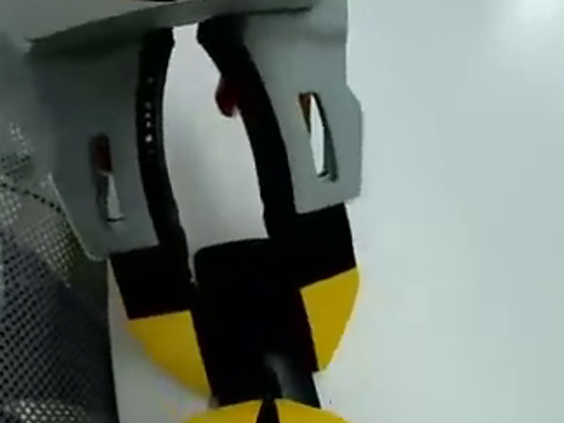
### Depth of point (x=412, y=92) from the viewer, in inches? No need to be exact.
Approximately 10 inches.

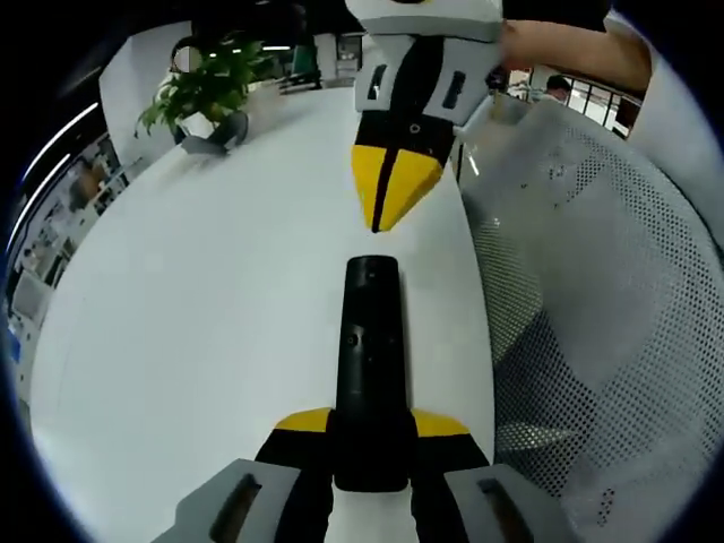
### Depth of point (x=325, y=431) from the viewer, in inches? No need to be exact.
Approximately 3 inches.

